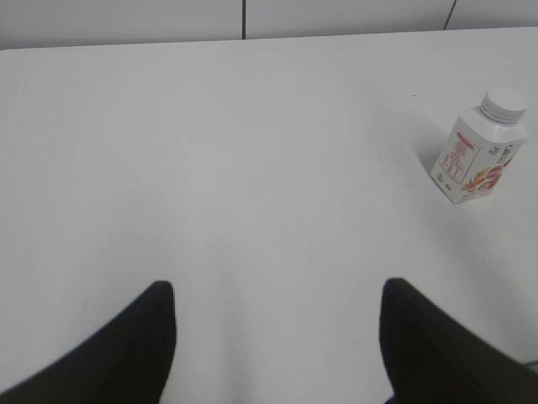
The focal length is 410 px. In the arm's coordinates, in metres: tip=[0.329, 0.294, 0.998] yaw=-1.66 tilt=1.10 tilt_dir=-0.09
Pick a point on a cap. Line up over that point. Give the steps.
Cap: pixel (503, 105)
Spot straight below the gripper: below the image
Gap right in the image ≈ 0.227 m
Gap up in the image ≈ 0.281 m
Image right, in the arm's axes = (cos(yaw), sin(yaw)) = (cos(-1.66), sin(-1.66)) = (-0.089, -0.996)
Image up, in the arm's axes = (-sin(yaw), cos(yaw)) = (0.996, -0.089)
Move = gap right * image right + gap up * image up = 0.227 * (-0.089, -0.996) + 0.281 * (0.996, -0.089) = (0.260, -0.251) m
New position = tip + move = (0.329, 0.294) + (0.260, -0.251) = (0.589, 0.043) m
Distance to move = sqrt(0.260^2 + (-0.251)^2) = 0.361 m
Lined up before moving (within 0.02 m)? 0.361 >= 0.02, so no
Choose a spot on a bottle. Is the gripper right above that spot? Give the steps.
Bottle: pixel (488, 135)
Spot straight below the gripper: below the image
Gap right in the image ≈ 0.217 m
Gap up in the image ≈ 0.266 m
Image right, in the arm's axes = (cos(yaw), sin(yaw)) = (cos(-1.66), sin(-1.66)) = (-0.089, -0.996)
Image up, in the arm's axes = (-sin(yaw), cos(yaw)) = (0.996, -0.089)
Move = gap right * image right + gap up * image up = 0.217 * (-0.089, -0.996) + 0.266 * (0.996, -0.089) = (0.246, -0.240) m
New position = tip + move = (0.329, 0.294) + (0.246, -0.240) = (0.575, 0.054) m
Distance to move = sqrt(0.246^2 + (-0.240)^2) = 0.344 m
Lined up (within 0.02 m)? 0.344 >= 0.02, so no
